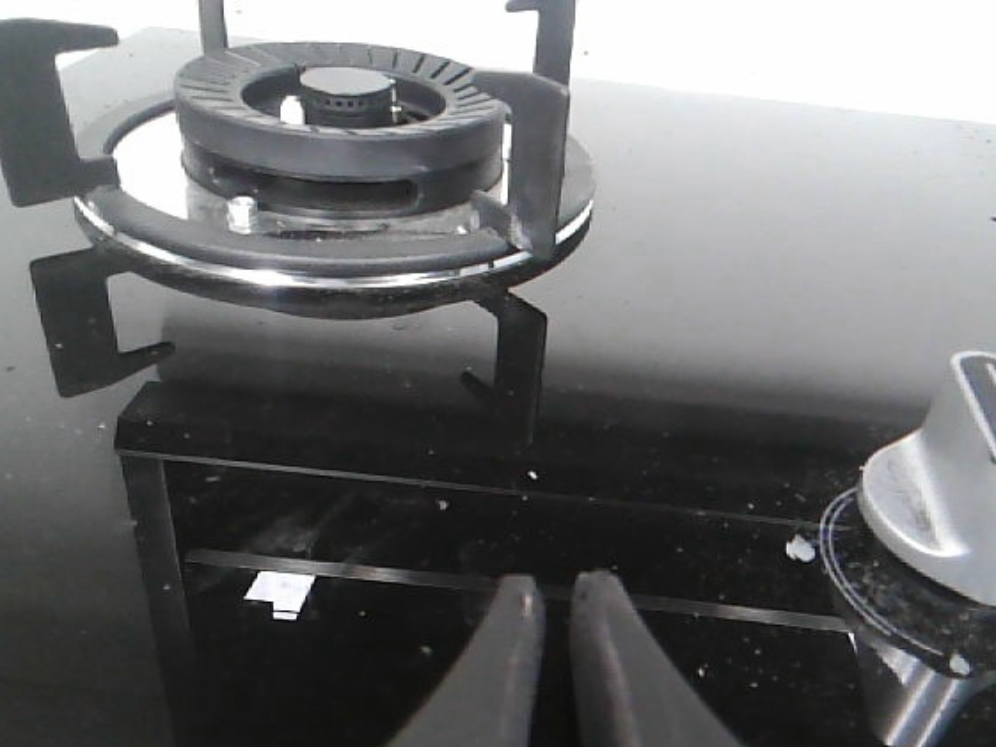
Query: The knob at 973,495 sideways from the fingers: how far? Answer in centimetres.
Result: right by 7.4 cm
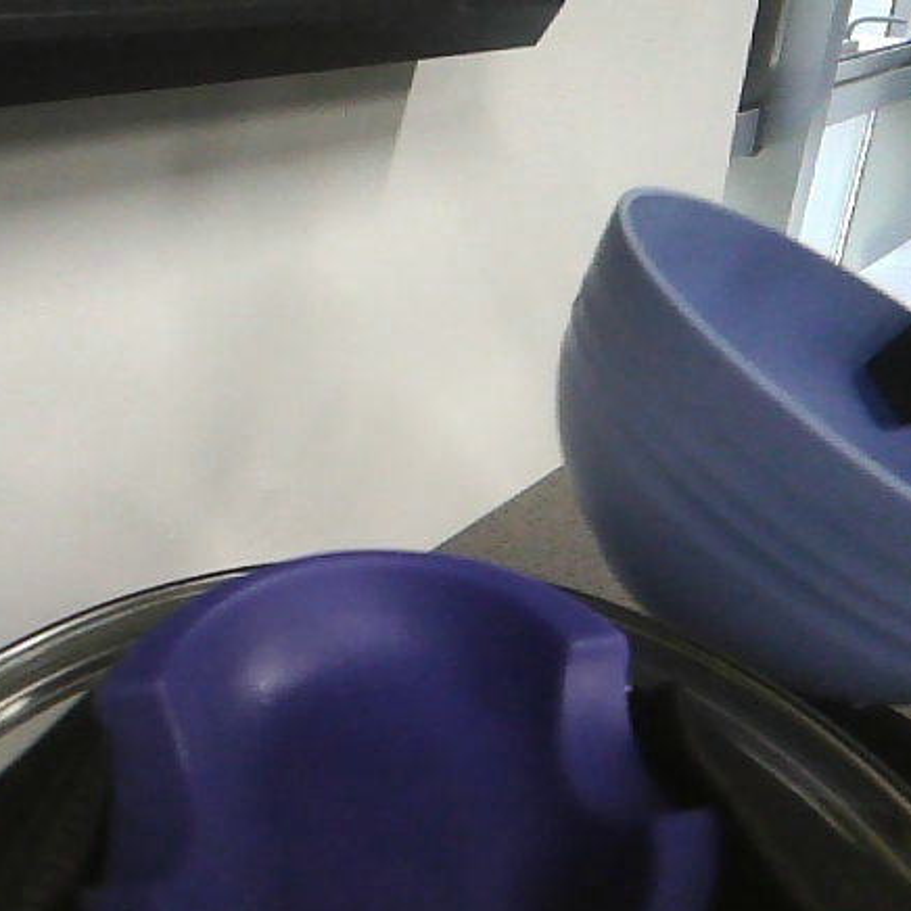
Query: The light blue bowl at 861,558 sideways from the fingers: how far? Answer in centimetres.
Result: right by 9.0 cm
